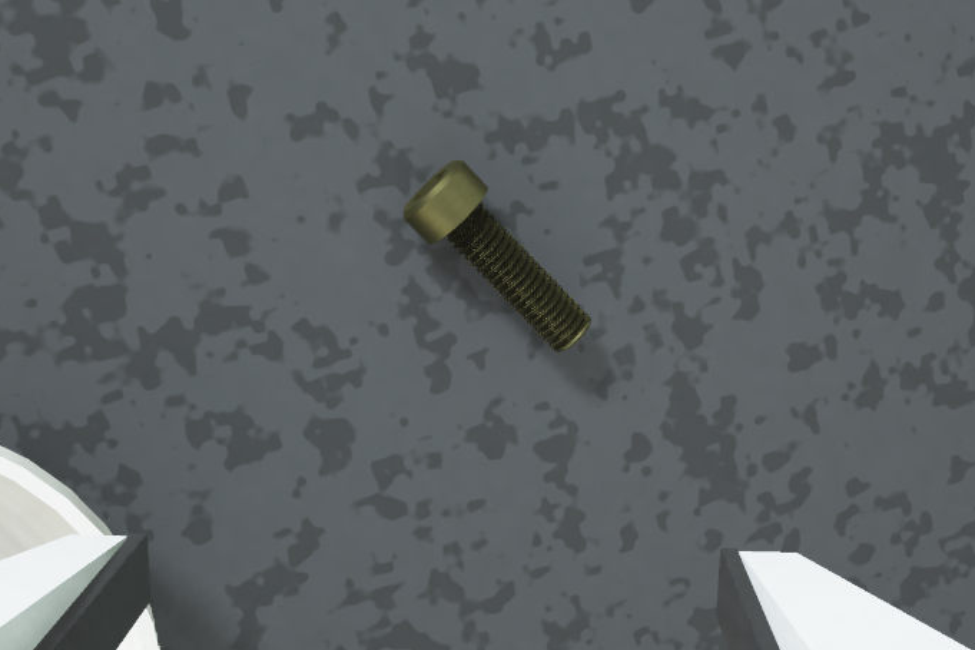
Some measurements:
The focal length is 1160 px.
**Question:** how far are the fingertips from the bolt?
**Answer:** It measures 12.7 centimetres.

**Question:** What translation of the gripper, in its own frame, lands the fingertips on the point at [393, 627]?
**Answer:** Should be 2.2 centimetres to the left, 7.4 centimetres down and 12.8 centimetres forward.

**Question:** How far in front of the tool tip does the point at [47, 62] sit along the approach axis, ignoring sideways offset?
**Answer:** Roughly 12.0 centimetres ahead of the tips.

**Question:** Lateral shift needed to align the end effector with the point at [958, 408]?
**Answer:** Approximately 12.6 centimetres to the right.

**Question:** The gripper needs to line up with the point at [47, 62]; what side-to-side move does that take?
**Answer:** 9.0 centimetres to the left, more or less.

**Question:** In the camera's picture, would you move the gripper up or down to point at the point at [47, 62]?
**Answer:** Direction: up.

